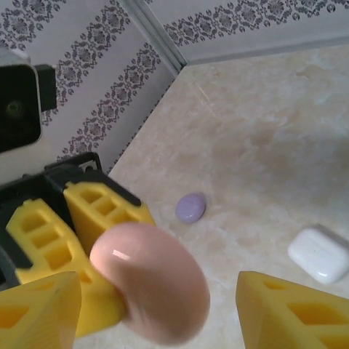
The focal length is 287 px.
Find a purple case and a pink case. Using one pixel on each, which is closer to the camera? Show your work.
Purple case: at (190, 207), depth ≈ 45.1 cm
Pink case: at (150, 280), depth ≈ 9.2 cm
Comparison: 9.2 < 45.1
Closer to the camera: pink case
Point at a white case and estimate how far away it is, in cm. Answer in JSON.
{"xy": [320, 253], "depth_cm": 29.8}
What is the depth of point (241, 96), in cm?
55.5
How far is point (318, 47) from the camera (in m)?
0.506
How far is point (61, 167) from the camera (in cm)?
15.6
